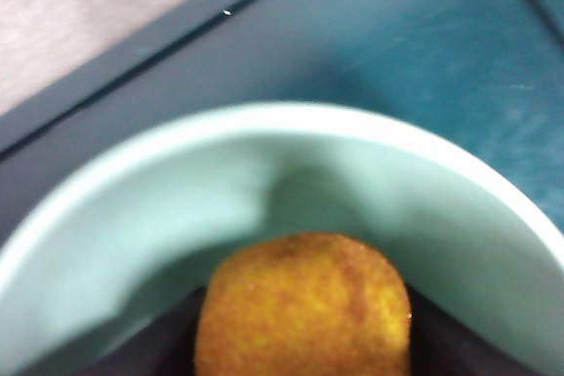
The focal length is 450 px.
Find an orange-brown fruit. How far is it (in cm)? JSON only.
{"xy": [302, 317], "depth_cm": 8.7}
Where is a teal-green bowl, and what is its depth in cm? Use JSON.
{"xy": [100, 200], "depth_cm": 10.0}
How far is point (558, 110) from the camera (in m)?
0.152
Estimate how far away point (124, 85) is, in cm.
14.3
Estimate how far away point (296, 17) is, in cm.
14.9
